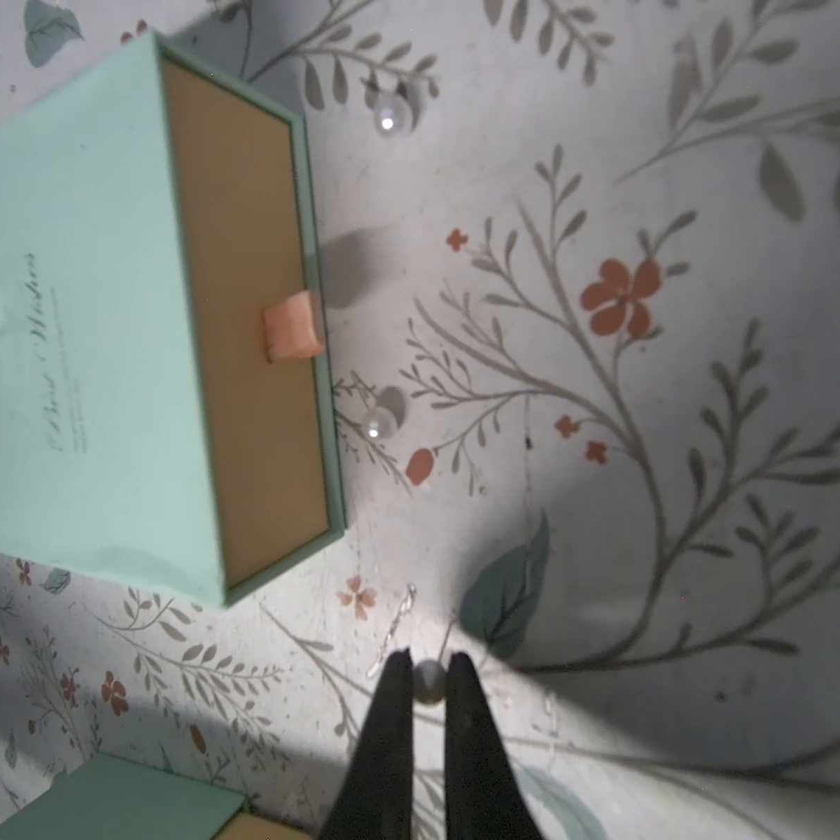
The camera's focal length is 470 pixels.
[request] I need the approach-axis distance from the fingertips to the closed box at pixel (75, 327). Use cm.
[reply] 2.9 cm.
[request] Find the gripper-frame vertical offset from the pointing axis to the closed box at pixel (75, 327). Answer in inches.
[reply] Up: 2.4 in.
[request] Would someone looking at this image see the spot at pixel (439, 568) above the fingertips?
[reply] Yes.
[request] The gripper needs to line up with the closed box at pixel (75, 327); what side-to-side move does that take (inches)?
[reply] Left: 2.9 in.
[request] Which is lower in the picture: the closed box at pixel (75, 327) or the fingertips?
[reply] The fingertips.
